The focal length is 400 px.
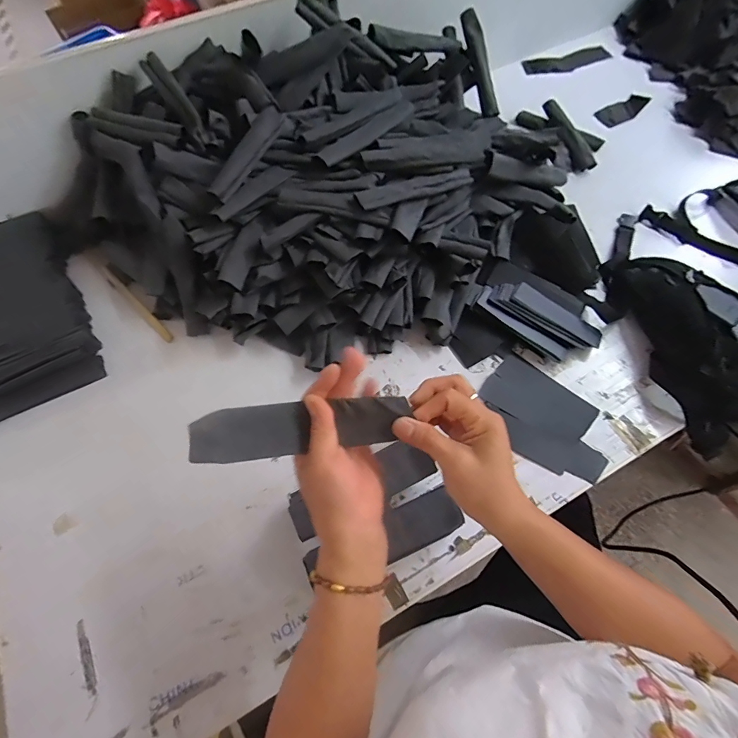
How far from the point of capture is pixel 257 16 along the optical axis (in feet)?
2.206

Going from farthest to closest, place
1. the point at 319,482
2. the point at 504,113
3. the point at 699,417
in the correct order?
the point at 504,113
the point at 699,417
the point at 319,482

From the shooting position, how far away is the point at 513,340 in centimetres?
63.5

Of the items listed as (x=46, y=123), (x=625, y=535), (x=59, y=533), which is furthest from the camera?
(x=625, y=535)

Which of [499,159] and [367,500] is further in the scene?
[499,159]

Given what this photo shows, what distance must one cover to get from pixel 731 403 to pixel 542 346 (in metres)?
0.267

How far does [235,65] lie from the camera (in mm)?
616

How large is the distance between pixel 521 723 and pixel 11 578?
1.991 feet

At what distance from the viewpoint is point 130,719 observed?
0.441 meters

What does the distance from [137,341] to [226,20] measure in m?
0.550

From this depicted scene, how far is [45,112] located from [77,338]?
44.9 centimetres

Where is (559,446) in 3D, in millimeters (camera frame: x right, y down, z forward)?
(272, 111, 574)

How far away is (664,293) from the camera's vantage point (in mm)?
631

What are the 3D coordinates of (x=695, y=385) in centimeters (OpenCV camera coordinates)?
(48.2, 2.4, 59.3)

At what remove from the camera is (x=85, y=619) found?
48.8 centimetres

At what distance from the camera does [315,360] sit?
0.606m

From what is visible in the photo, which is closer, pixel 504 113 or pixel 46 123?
pixel 46 123

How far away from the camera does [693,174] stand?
3.024 ft

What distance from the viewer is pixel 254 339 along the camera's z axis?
0.656 m

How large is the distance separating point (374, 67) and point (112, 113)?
431mm

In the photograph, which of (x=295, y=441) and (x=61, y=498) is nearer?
(x=295, y=441)

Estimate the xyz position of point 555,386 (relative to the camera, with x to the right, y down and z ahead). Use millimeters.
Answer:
(286, 28, 616)

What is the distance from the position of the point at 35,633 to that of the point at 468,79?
1102mm
